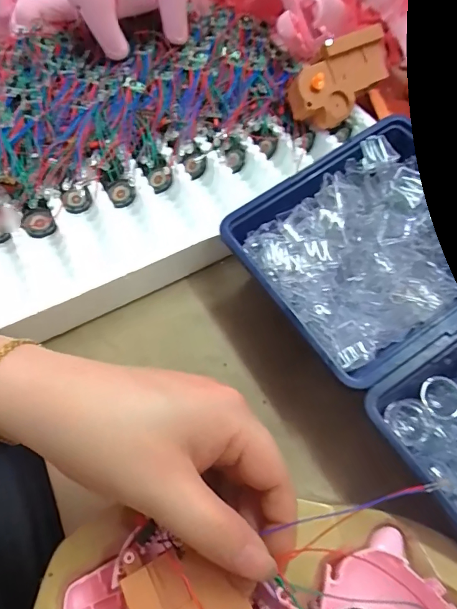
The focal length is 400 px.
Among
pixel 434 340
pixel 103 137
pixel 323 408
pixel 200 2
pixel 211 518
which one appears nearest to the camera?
pixel 211 518

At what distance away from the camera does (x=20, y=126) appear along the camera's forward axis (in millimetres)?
316

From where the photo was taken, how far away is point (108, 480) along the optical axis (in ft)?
0.487

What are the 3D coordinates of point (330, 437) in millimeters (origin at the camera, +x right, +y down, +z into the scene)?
(67, 88, 264)

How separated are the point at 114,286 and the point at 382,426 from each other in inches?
7.33

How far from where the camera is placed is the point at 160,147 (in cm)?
33.6

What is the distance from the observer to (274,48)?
38.9 cm

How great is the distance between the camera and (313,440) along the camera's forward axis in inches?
10.45

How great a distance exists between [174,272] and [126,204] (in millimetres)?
87

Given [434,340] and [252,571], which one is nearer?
[252,571]

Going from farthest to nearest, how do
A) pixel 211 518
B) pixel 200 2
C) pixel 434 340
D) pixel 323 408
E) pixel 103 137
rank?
pixel 200 2 > pixel 103 137 > pixel 323 408 > pixel 434 340 > pixel 211 518

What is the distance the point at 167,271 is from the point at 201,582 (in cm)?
18.8

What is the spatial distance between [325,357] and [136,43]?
318 millimetres

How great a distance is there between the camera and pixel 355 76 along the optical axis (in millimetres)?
339

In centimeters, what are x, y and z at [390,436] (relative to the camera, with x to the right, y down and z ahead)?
(8.5, 6.9, 21.0)

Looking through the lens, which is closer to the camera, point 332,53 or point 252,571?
point 252,571

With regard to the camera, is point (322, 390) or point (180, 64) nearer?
point (322, 390)

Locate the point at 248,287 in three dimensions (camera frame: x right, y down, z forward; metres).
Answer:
(0.016, -0.013, 0.313)

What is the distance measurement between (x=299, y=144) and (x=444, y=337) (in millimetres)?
207

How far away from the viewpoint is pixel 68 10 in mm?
362

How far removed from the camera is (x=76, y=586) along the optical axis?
0.636 feet

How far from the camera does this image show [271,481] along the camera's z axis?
0.537ft

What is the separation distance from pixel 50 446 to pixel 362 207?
0.242m
